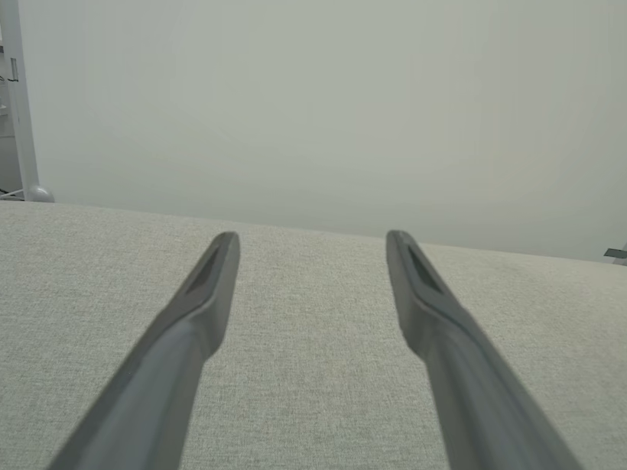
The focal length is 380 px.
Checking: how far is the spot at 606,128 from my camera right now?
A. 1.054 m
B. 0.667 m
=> B. 0.667 m
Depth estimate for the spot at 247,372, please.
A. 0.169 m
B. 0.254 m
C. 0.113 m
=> B. 0.254 m
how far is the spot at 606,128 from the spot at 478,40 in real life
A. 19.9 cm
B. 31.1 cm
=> B. 31.1 cm
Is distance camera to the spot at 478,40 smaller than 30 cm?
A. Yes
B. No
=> B. No
